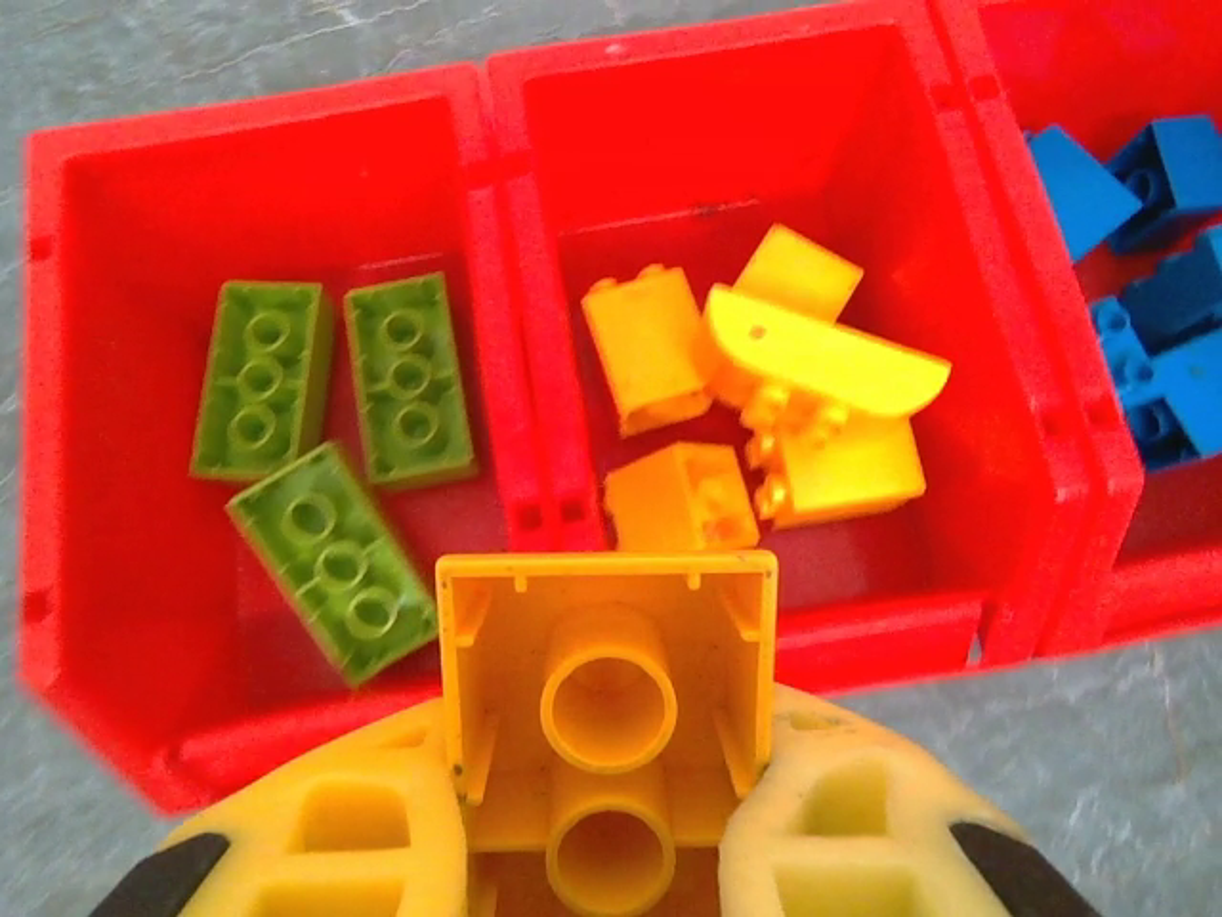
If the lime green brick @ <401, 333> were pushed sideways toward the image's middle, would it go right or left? right
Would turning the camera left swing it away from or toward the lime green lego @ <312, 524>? toward
